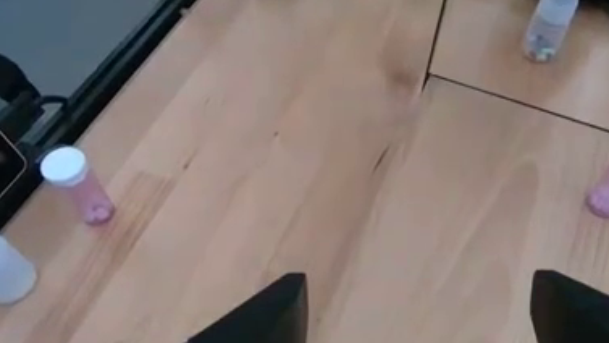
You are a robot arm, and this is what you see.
In the image, the sideways direction toward the small bottle near (559,0) for the gripper is right.
The vertical direction in the image that takes the gripper away from the small bottle near (559,0) is down.
